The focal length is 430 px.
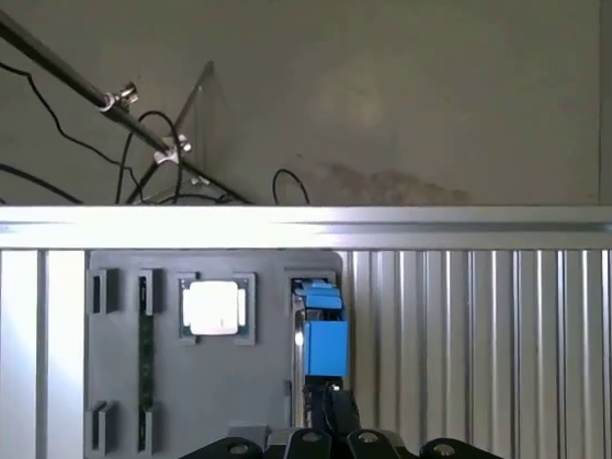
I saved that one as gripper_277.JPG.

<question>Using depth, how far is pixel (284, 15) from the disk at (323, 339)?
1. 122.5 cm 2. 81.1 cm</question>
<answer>1</answer>
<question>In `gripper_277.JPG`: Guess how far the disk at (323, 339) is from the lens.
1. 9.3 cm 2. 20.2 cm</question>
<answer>2</answer>
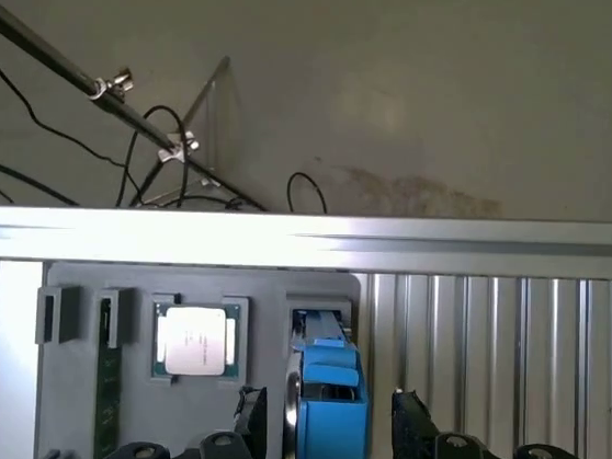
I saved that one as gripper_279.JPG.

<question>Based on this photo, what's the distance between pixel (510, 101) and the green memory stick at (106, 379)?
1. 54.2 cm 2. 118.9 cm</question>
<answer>2</answer>
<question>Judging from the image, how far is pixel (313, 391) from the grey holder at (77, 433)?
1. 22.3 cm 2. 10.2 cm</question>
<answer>1</answer>
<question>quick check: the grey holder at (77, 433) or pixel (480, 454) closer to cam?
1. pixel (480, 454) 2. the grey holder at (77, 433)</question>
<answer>1</answer>
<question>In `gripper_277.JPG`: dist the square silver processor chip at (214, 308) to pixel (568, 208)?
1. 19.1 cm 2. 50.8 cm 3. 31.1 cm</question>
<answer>3</answer>
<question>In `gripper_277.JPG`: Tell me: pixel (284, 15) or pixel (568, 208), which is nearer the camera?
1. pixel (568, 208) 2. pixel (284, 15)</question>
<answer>1</answer>
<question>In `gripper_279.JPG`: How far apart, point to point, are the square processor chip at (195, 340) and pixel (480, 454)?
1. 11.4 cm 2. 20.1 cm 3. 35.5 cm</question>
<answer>2</answer>
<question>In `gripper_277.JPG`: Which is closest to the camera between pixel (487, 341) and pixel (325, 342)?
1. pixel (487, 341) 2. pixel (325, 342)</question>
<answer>2</answer>
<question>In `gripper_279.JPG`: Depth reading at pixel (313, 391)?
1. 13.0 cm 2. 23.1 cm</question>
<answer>1</answer>
